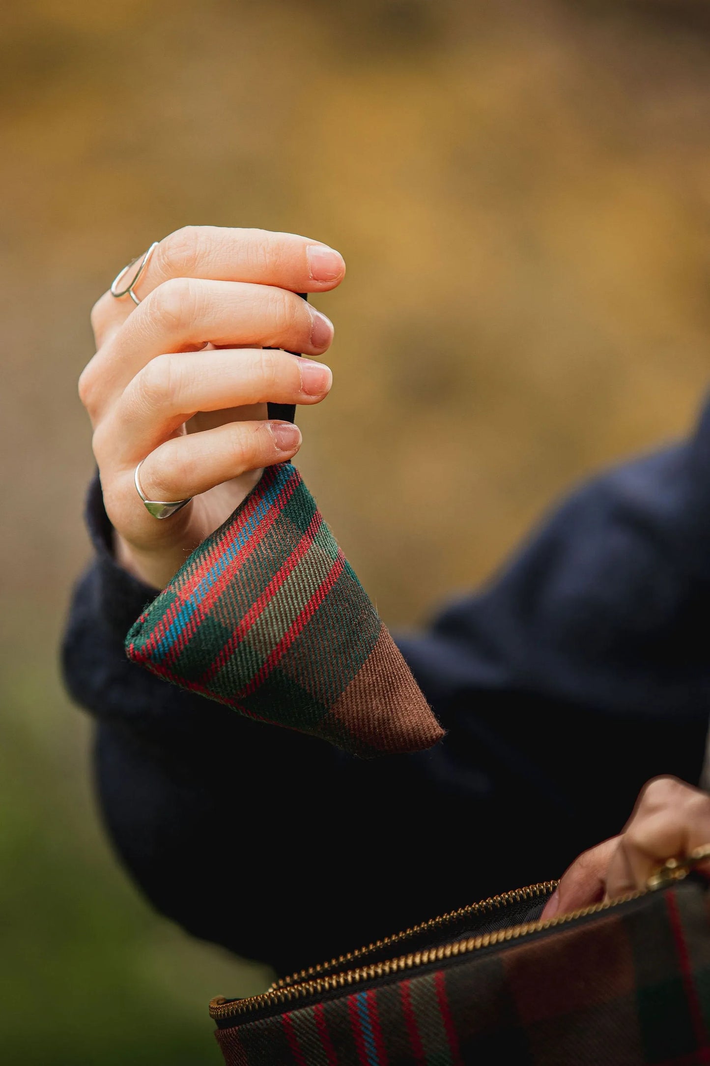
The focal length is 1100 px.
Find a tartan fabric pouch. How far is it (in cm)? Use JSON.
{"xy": [283, 629], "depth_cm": 31.7}
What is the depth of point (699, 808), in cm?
29.7
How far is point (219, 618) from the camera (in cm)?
31.0
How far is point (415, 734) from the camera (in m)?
0.326
